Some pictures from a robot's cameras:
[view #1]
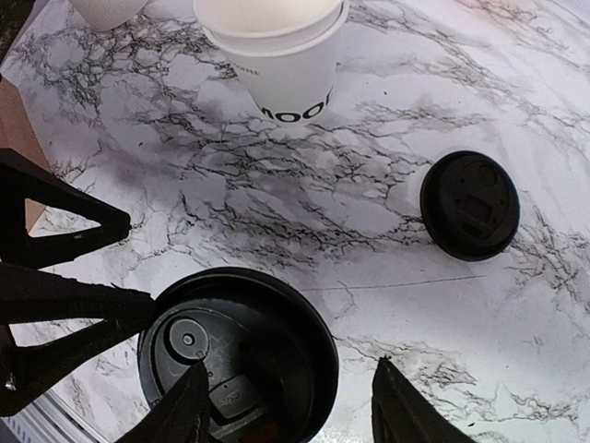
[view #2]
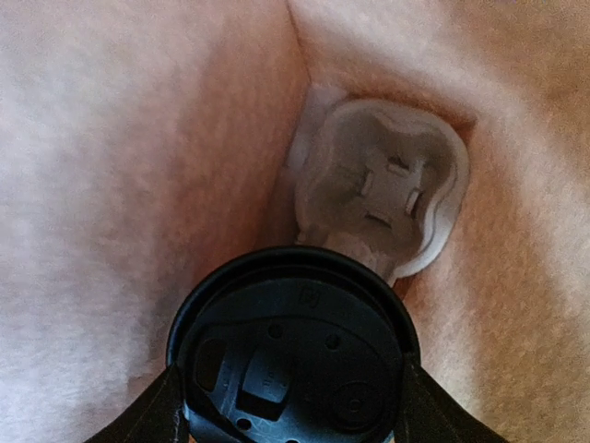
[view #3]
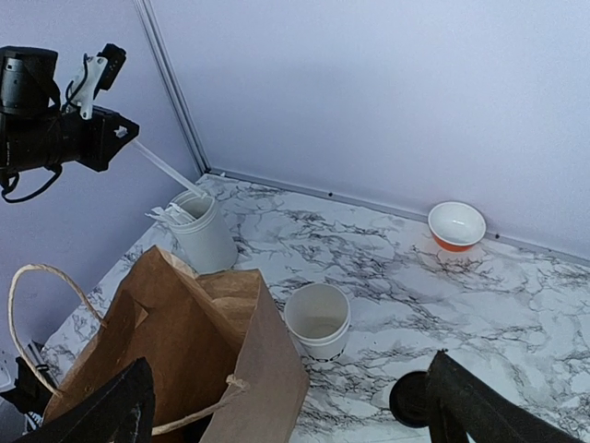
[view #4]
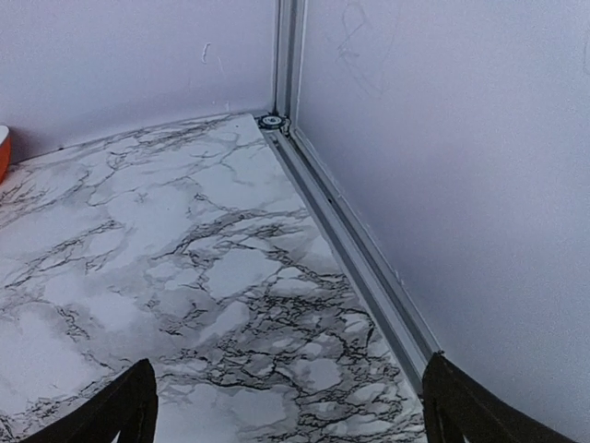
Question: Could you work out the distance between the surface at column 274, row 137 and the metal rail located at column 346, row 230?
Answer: It comes to 181 millimeters.

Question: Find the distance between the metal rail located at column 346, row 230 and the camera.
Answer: 293 millimeters or so.

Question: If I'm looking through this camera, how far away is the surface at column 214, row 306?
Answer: Somewhere near 214 millimeters.

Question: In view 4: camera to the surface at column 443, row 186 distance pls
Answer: Roughly 216 millimeters.

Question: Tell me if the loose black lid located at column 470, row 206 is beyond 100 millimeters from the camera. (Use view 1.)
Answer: Yes

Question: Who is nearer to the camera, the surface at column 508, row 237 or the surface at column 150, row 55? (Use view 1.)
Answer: The surface at column 508, row 237 is nearer the lens.

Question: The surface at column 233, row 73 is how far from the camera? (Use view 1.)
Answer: Looks like 281 millimeters.

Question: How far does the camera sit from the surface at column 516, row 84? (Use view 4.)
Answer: Approximately 135 millimeters.

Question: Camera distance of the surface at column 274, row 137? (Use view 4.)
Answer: That's 410 millimeters.

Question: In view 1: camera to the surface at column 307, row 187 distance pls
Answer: Estimated at 248 millimeters.

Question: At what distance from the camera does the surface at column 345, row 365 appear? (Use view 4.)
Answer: Its depth is about 187 millimeters.

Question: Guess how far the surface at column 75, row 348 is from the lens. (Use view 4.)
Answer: It's about 177 millimeters away.

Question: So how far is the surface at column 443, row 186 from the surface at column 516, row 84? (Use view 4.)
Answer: Best guess: 96 millimeters.

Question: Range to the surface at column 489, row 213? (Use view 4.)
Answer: Depth: 177 millimeters.

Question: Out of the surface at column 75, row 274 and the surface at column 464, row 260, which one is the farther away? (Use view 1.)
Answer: The surface at column 75, row 274 is the more distant one.

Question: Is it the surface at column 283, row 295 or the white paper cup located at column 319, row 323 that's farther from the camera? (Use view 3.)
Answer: The surface at column 283, row 295 is the farther one.

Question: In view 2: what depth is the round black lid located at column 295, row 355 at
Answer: The depth is 85 millimeters.

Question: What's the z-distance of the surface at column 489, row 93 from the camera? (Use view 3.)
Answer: 424 millimeters or so.

